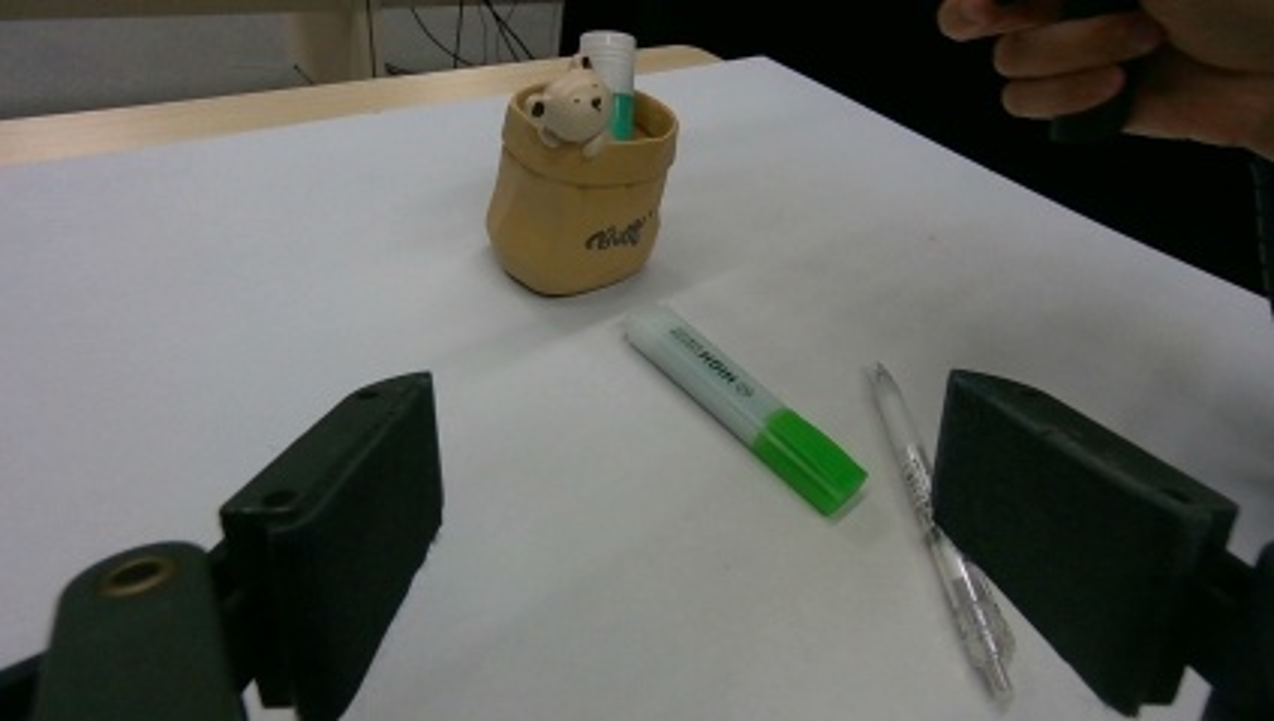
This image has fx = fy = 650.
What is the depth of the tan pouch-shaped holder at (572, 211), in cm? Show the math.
Physical size: about 7.4 cm
Edges: (500, 175), (660, 205)
Size in the image = sqrt((660 - 500)^2 + (205 - 175)^2) = 163 px
Distance = focal length * physical size / size in the image = 650 * 7.4 / 163 = 29.5 cm
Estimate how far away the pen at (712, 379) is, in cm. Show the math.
Physical size: about 12.1 cm
Edges: (634, 312), (851, 498)
Size in the image = sqrt((851 - 634)^2 + (498 - 312)^2) = 286 px
Distance = focal length * physical size / size in the image = 650 * 12.1 / 286 = 27.5 cm
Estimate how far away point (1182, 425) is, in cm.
32.9
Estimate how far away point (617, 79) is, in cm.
29.4
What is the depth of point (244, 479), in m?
0.215
